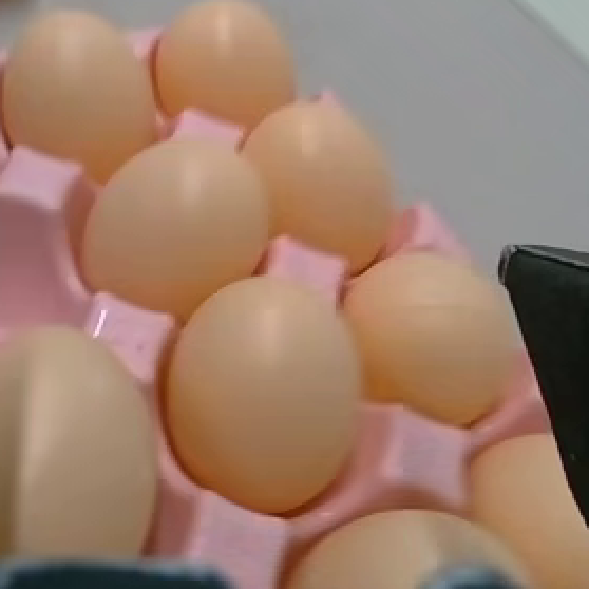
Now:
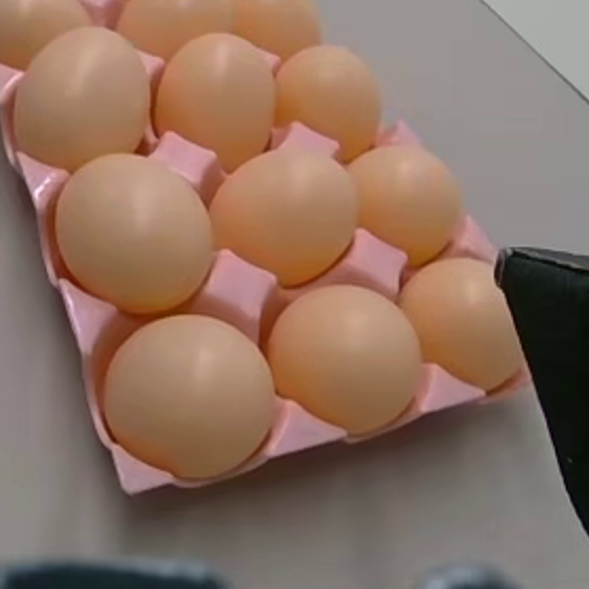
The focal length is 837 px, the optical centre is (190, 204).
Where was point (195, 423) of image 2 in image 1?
out of view
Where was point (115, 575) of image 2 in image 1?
on the gripper
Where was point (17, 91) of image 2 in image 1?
out of view
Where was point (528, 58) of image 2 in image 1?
out of view
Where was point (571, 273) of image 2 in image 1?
on the gripper
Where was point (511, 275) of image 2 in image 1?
on the gripper
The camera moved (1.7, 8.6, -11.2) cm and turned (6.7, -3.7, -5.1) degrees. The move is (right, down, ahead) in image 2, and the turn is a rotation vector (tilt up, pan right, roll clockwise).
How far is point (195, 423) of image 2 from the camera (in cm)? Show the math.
Same point in image 1: out of view, so can't triangulate
Depth: about 19.2 cm
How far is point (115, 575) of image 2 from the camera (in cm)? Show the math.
Same point in image 1: it moves with the camera, so can't triangulate
Depth: about 5.2 cm
